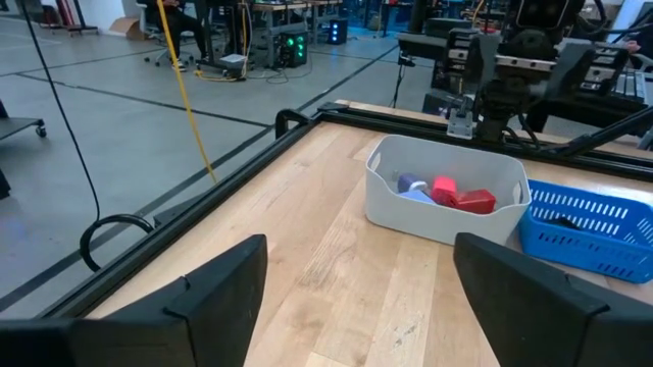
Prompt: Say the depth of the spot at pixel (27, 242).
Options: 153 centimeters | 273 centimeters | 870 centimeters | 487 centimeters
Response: 153 centimeters

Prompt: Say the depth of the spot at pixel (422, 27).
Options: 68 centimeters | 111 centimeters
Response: 111 centimeters

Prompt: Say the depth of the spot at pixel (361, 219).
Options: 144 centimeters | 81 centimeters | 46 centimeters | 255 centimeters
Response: 46 centimeters

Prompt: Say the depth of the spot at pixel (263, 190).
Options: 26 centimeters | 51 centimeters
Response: 51 centimeters

